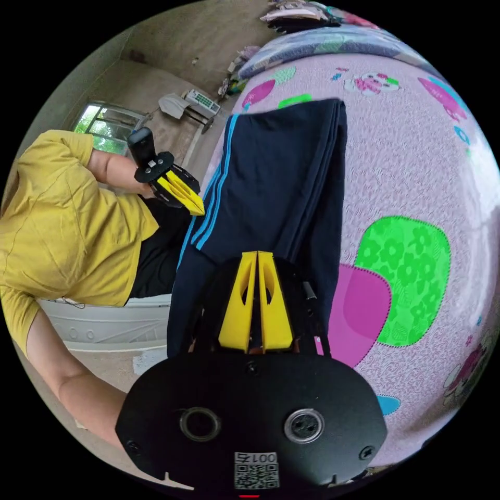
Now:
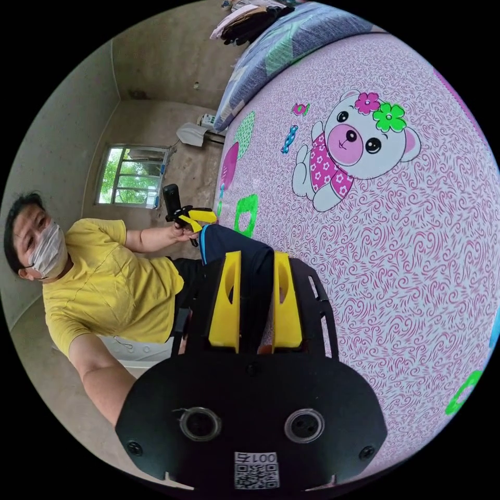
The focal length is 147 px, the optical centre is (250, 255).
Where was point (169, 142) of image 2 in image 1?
[147, 109]
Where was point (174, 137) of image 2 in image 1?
[154, 105]
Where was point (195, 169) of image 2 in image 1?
[165, 140]
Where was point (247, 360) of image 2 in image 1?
on the gripper
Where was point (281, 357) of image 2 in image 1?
on the gripper
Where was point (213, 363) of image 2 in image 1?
on the gripper
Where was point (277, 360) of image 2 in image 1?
on the gripper
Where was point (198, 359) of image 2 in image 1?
on the gripper
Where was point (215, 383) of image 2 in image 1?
on the gripper
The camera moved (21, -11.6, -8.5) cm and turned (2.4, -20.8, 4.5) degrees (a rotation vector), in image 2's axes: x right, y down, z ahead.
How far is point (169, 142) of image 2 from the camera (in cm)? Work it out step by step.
Match in image 1: (147, 109)
Lens distortion: too large to triangulate
Depth by eye ≈ 194.0 cm
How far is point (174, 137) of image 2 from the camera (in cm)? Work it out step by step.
Match in image 1: (154, 105)
Lens distortion: too large to triangulate
Depth by eye ≈ 194.0 cm
